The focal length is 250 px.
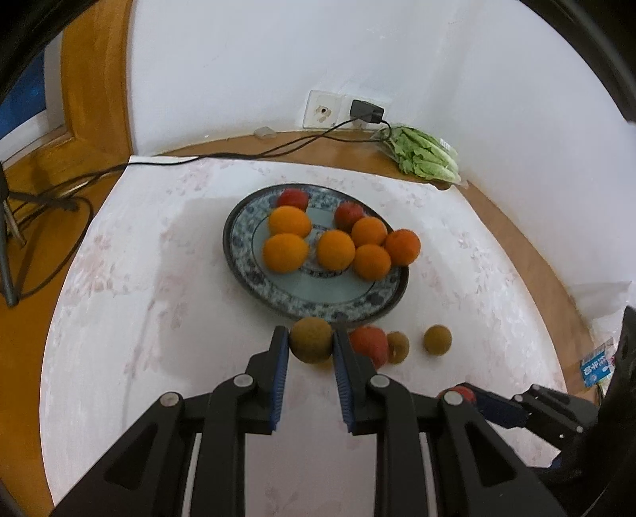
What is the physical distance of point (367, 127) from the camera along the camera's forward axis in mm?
534

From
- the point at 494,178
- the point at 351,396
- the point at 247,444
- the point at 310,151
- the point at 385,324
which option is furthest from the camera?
the point at 494,178

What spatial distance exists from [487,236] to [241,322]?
0.414 metres

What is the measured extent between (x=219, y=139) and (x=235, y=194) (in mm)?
183

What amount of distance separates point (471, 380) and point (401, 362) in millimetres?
93

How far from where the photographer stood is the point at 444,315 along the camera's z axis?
0.221m

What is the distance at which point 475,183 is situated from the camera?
0.546 m

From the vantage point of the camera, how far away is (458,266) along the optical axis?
0.906 feet

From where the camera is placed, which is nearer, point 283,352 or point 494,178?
point 283,352

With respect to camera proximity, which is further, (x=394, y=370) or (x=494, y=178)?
(x=494, y=178)

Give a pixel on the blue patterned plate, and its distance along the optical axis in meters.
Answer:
[278,295], 0.185 meters

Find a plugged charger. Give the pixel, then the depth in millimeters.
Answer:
(368, 111), 430 millimeters

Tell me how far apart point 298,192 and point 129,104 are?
0.950ft

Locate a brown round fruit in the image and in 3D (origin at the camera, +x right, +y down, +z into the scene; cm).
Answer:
(311, 339), at (0.2, 3.2, 11.3)

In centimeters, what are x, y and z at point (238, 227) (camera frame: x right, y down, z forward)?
(-6.3, -4.0, 21.3)

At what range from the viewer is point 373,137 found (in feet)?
1.414

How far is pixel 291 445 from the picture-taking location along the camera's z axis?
0.126m

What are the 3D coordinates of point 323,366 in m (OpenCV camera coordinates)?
(0.012, 0.068, 0.165)

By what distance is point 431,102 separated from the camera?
20.78 inches

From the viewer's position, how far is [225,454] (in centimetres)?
4.6
